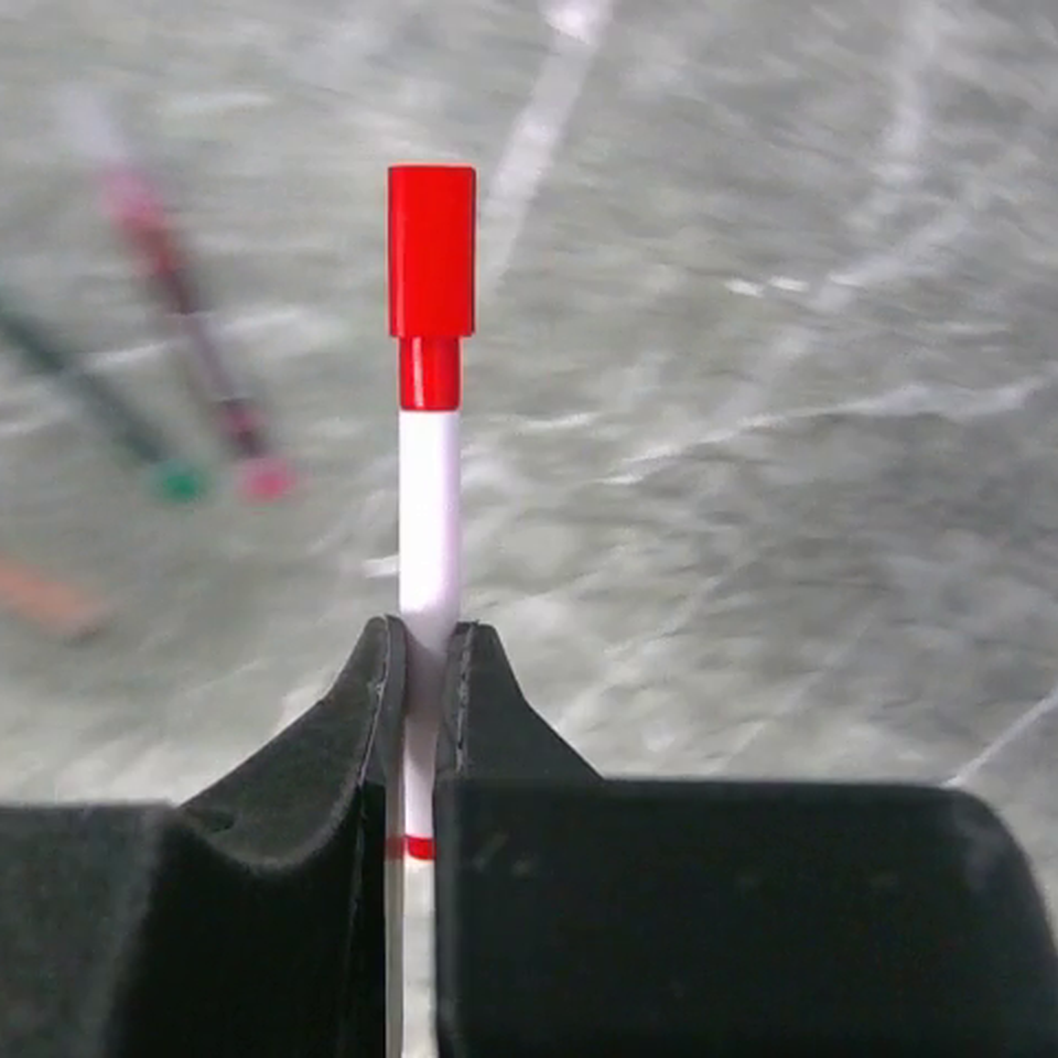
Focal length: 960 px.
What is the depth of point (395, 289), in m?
0.132
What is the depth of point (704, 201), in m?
0.255
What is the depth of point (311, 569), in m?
0.276
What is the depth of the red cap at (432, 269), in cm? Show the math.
Real span ≈ 3.3 cm
Endpoints: (432, 166), (432, 411)
Span in pixels = 411 − 166 = 245 px
Distance from the camera = focal length × real span ÷ span in pixels = 960 × 3.3 ÷ 245 = 12.9 cm
